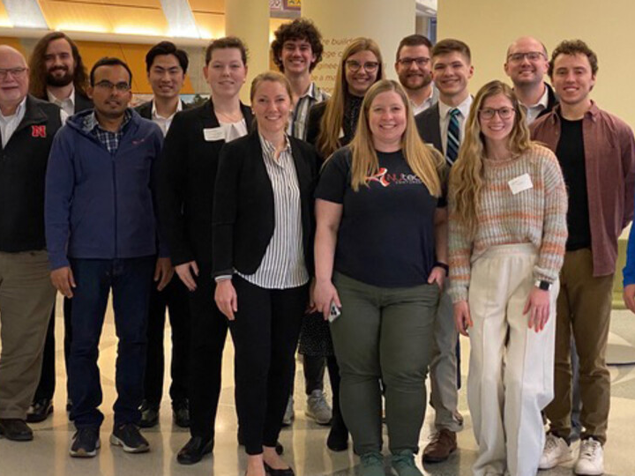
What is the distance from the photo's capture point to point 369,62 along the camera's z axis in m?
4.33

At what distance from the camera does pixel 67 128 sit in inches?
167

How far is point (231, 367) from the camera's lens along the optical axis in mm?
6034

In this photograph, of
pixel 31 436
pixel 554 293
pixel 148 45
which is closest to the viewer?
pixel 554 293

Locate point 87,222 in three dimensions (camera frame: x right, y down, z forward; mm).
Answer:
(-1000, -67, 4216)

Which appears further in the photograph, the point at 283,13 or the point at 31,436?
the point at 283,13

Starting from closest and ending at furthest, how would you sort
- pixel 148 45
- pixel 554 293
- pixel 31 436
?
pixel 554 293 < pixel 31 436 < pixel 148 45

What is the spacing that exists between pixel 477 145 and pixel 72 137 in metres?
1.75

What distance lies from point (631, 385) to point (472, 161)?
8.11ft

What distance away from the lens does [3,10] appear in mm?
14795

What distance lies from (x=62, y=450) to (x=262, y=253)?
142 cm

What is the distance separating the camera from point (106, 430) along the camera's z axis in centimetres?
473

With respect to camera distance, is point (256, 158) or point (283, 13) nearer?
point (256, 158)

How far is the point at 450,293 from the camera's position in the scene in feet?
12.8

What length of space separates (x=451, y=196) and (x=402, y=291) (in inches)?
16.9

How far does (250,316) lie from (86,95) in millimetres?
1793

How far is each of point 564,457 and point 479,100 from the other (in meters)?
1.62

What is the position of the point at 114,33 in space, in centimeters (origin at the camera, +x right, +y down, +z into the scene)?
(-334, -336, 1592)

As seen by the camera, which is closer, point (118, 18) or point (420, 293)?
point (420, 293)

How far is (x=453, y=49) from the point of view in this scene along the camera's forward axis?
4314 mm

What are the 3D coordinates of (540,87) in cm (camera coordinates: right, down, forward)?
(101, -68, 437)

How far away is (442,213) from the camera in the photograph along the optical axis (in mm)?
3935

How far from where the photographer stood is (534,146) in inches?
149
